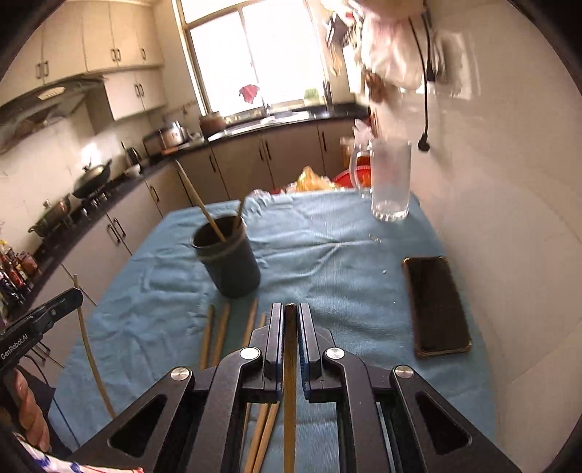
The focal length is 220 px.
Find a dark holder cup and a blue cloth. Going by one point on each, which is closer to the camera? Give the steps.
Dark holder cup: pixel (231, 265), depth ≈ 29.5 cm
Blue cloth: pixel (320, 247), depth ≈ 38.5 cm
Compare the depths: 29.5 < 38.5
Closer: dark holder cup
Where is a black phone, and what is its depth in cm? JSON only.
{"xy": [439, 322], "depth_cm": 22.0}
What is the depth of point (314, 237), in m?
0.41
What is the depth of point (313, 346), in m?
0.08
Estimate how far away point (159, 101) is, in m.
1.48
